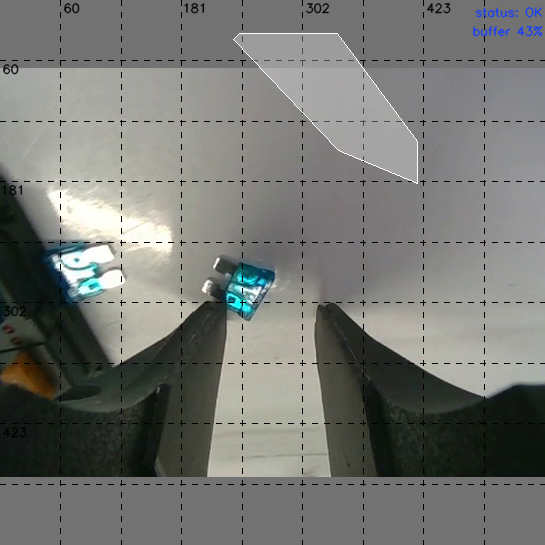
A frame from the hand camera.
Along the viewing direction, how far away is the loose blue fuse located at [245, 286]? Approximately 14 cm
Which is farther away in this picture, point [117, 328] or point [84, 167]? Point [117, 328]
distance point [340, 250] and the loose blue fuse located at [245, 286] Approximately 3 cm
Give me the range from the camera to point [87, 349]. Approximately 15 cm
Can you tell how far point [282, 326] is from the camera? Approximately 16 cm
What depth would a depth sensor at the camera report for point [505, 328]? Approximately 16 cm
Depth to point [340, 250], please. Approximately 14 cm
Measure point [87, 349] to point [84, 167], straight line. Approximately 6 cm
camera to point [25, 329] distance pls Approximately 13 cm
